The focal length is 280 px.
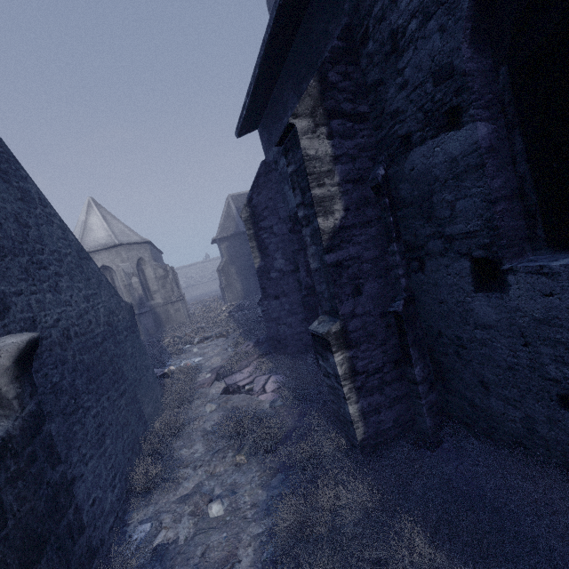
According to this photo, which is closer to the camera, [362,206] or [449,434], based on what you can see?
[362,206]

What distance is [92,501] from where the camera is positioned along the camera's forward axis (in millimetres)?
3945

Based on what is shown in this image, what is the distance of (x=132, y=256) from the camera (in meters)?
21.9

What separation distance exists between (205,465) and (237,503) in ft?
4.18

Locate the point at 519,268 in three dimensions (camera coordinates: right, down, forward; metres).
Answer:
(2.30, -0.15, 2.78)

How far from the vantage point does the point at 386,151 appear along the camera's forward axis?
3965 mm

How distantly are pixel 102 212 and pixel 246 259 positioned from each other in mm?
12991

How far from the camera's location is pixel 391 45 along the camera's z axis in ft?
11.2

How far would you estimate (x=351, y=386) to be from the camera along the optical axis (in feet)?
13.0

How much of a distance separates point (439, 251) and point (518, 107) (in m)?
1.57

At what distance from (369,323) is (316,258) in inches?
46.9

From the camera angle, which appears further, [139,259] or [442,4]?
[139,259]

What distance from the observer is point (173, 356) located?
46.5 feet

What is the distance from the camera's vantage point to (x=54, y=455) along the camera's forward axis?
316 cm

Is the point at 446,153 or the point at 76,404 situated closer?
the point at 446,153

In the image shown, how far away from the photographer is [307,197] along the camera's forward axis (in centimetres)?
395

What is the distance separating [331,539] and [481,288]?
3200mm

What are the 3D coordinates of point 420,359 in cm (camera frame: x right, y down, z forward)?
(201, 111, 420)

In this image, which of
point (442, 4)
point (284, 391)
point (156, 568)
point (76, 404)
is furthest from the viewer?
point (284, 391)

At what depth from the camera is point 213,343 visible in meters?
15.0

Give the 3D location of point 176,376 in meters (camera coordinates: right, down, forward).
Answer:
(-3.93, 3.35, 10.34)

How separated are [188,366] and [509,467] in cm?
1003

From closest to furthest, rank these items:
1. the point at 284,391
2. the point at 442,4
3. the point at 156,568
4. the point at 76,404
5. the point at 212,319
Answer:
the point at 442,4, the point at 156,568, the point at 76,404, the point at 284,391, the point at 212,319
